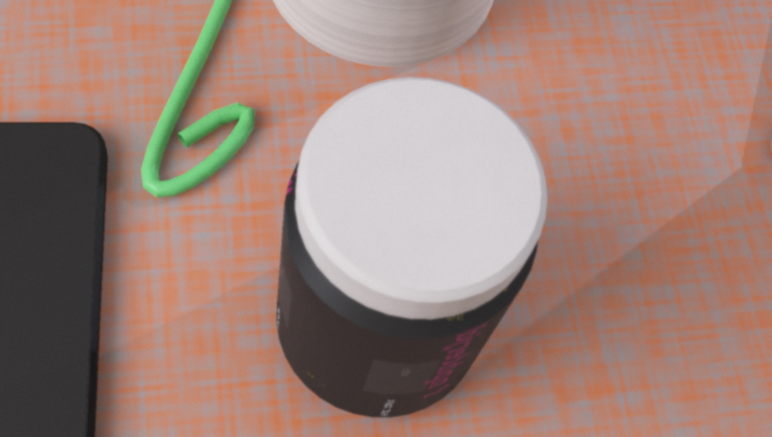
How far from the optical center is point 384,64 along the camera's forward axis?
37.3 centimetres

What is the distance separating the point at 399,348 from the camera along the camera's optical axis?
254 millimetres

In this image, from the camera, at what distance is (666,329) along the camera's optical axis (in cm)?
34.4

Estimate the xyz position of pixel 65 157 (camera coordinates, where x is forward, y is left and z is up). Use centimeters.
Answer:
(33.5, 10.3, 2.0)

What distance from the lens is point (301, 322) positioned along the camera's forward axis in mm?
275

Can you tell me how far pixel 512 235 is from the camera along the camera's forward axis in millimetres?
240

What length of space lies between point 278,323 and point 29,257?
0.260 feet

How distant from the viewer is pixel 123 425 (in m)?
0.31

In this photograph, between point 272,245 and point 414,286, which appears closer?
point 414,286

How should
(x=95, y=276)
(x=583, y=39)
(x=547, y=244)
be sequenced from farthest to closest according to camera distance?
(x=583, y=39)
(x=547, y=244)
(x=95, y=276)

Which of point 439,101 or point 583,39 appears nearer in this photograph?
point 439,101

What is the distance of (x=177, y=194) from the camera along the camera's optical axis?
0.34m

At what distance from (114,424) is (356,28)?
0.15 meters

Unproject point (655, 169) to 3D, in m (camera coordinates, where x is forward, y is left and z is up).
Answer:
(0.370, -0.096, 0.017)

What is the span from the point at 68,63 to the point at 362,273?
0.583 ft

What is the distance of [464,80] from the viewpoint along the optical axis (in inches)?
14.82

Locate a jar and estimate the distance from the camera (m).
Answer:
(404, 242), 0.236 m

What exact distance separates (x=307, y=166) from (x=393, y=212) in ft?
0.07
